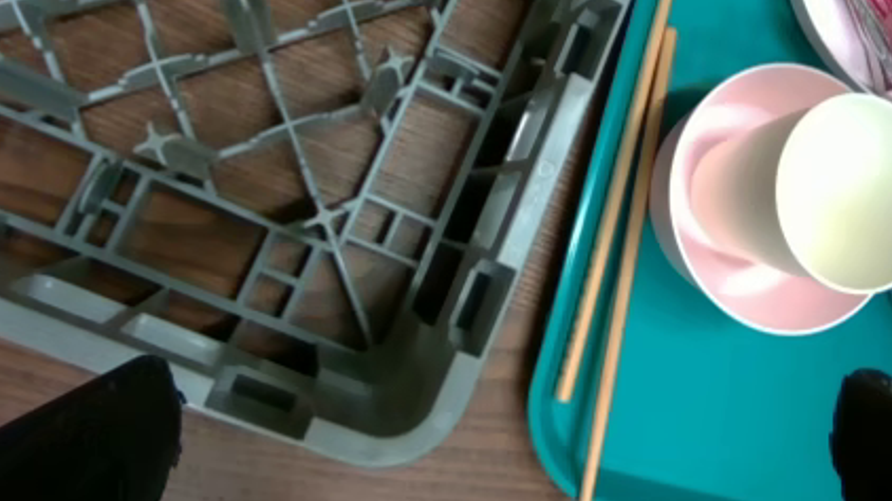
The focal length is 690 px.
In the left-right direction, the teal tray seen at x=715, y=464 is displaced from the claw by 10.1 cm right.
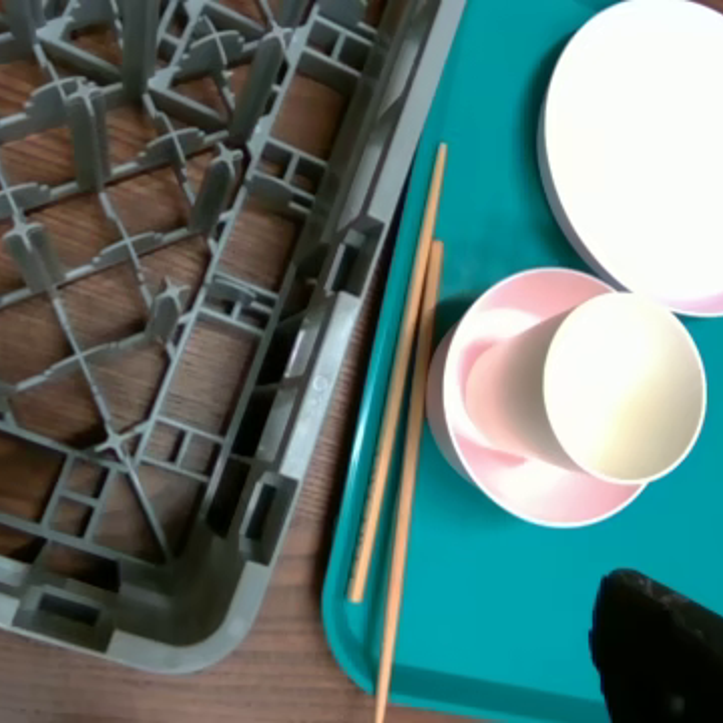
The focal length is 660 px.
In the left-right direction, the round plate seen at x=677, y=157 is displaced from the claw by 23.1 cm right.
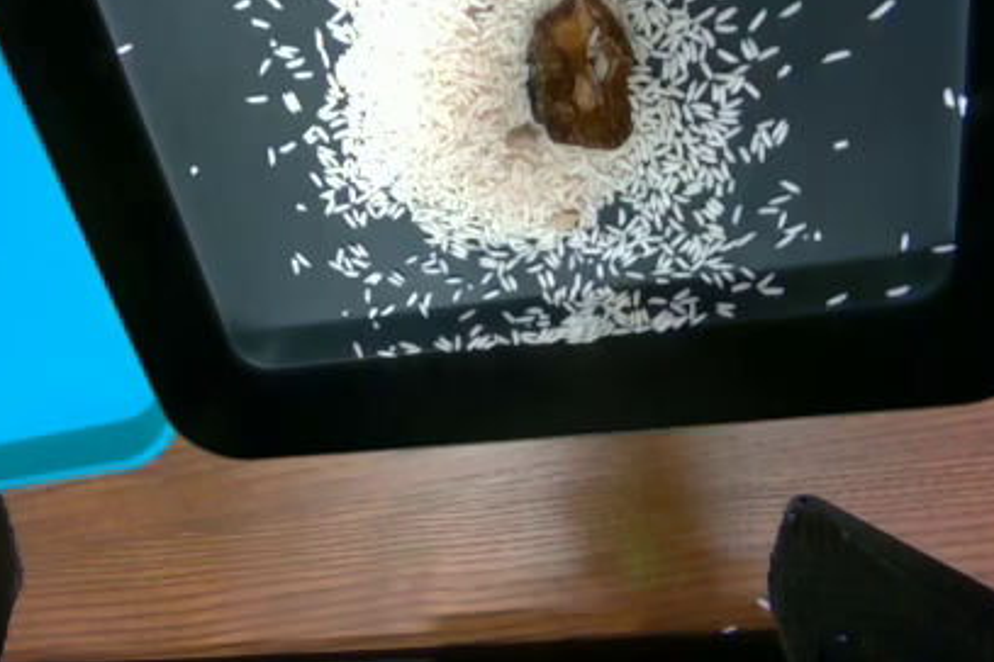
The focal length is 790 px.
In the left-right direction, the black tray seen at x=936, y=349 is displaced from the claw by 16.8 cm right.
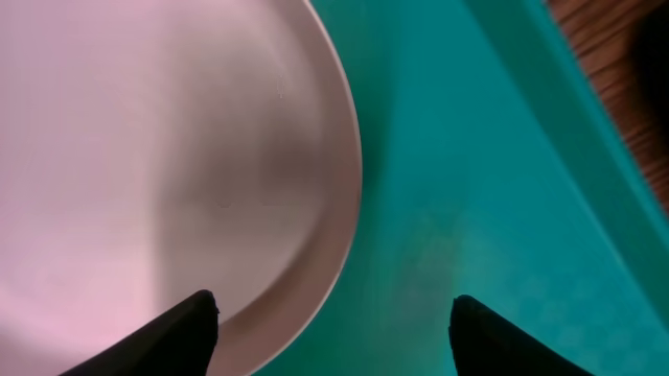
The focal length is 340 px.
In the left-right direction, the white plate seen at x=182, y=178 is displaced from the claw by 6.0 cm left.
